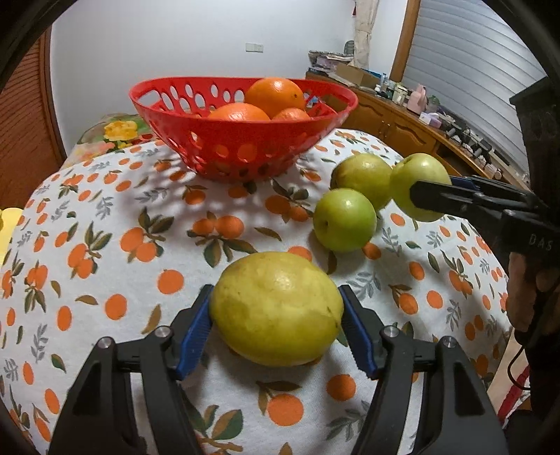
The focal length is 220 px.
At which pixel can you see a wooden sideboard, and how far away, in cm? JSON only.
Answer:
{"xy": [403, 126], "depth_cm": 109.5}

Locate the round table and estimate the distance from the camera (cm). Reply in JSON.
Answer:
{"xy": [105, 245], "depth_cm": 14.4}

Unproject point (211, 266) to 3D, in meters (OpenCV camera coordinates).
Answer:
(-0.049, 0.025, 0.152)

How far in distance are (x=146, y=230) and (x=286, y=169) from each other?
6.24 inches

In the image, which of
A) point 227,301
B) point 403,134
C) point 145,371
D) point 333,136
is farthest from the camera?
point 403,134

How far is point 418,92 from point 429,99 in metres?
0.107

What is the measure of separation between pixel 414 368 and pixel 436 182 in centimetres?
11.8

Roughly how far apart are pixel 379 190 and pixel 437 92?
1.798m

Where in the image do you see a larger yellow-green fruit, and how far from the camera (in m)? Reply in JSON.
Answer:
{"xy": [362, 177], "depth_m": 0.181}

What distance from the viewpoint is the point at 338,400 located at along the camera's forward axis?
0.319ft

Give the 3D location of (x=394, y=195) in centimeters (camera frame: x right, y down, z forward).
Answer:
(8.5, -2.7, 14.0)

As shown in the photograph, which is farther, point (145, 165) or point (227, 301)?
point (145, 165)

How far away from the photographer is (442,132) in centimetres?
97.3

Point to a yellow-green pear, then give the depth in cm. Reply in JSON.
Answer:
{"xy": [277, 308], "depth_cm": 7.8}

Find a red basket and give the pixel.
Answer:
[242,119]

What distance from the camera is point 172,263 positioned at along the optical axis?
148 millimetres

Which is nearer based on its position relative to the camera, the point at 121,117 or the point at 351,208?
the point at 351,208

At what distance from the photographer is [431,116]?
0.957m

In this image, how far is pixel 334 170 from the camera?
196mm

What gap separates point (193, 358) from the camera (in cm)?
7.1

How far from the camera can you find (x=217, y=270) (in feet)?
0.493

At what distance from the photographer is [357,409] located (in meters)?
0.093
